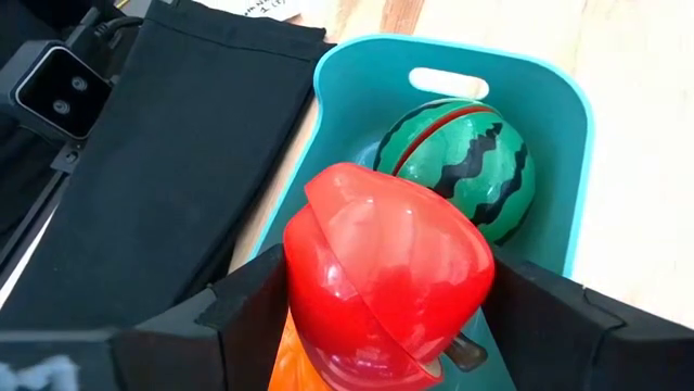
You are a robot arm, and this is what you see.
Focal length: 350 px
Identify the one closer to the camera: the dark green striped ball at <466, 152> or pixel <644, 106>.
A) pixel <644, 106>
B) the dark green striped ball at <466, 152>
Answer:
B) the dark green striped ball at <466, 152>
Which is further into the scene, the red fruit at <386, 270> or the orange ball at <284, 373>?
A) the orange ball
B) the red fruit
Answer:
A) the orange ball
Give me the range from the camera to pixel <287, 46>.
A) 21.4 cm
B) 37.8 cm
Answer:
A) 21.4 cm
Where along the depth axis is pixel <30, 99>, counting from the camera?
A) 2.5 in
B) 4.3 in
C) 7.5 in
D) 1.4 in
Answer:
C) 7.5 in
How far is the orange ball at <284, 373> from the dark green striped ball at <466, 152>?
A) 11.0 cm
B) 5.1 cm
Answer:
A) 11.0 cm
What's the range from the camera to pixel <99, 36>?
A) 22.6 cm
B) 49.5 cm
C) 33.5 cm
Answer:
A) 22.6 cm
